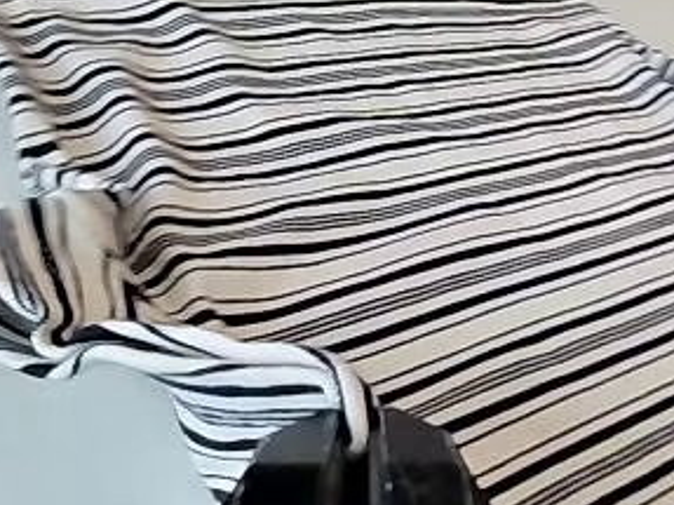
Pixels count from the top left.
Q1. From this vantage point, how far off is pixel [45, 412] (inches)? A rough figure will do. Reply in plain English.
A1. It's roughly 7 in from the lens.

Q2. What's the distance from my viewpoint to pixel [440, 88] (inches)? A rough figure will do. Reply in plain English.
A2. About 13 in from the camera.

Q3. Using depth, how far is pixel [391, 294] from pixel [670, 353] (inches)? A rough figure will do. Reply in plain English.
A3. Around 4 in, point to point.

